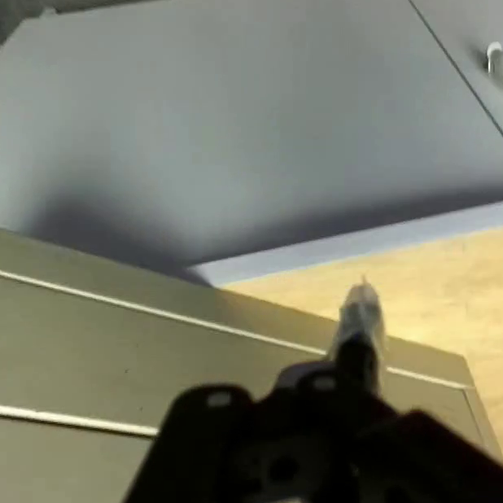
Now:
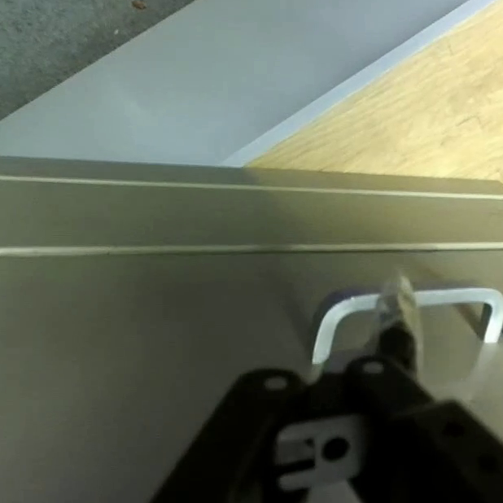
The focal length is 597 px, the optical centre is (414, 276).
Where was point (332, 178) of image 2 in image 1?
[301, 324]
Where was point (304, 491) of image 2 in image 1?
on the gripper
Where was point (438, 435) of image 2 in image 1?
on the gripper
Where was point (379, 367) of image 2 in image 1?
on the gripper
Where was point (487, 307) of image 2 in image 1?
out of view
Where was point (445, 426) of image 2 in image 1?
on the gripper
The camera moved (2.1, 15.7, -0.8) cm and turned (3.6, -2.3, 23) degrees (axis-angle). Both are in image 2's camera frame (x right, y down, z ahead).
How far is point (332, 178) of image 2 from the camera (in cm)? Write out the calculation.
In image 1: (301, 324)
Lens distortion: small
Without the rotation = (301, 324) rotated by (-3.6, 2.3, -23) degrees = (359, 396)
Disparity in y = 396 - 178 = 218 px
Pixels from centre = 396 - 276 = 120 px
Depth = (focal length × move down - pixels from centre × move ahead) / disparity = (597 × 15.7 - 120 × (-0.8)) / 218 = (9372.9 - (-96)) / 218 = 9468.9 / 218 = 43.4 cm
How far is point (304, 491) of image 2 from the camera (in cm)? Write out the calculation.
In image 1: it moves with the camera, so can't triangulate
Depth by eye ≈ 11.9 cm
